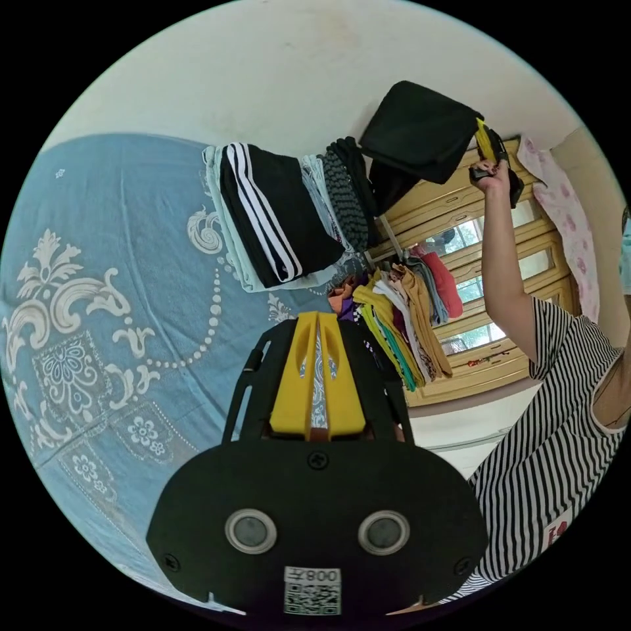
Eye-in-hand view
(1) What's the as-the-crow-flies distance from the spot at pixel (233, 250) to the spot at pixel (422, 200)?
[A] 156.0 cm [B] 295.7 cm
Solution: A
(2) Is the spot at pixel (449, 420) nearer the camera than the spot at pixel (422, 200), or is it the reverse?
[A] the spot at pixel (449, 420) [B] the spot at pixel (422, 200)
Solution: B
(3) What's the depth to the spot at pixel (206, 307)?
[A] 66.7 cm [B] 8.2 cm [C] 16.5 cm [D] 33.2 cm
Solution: D
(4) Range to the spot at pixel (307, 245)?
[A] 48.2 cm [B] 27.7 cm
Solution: A
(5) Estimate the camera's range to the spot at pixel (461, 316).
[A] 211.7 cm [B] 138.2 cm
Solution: B
